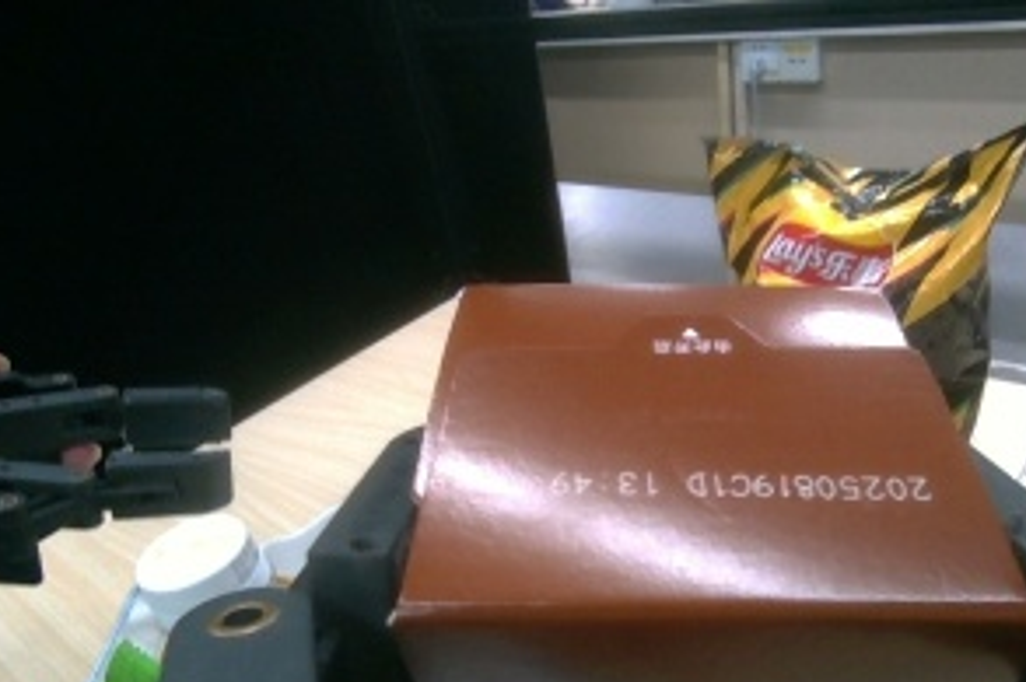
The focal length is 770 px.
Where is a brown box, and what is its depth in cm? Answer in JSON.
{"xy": [719, 620], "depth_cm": 6.3}
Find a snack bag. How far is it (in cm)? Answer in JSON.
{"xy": [828, 225], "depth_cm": 33.4}
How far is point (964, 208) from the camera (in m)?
0.310
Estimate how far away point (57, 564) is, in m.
0.476
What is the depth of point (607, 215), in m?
2.653
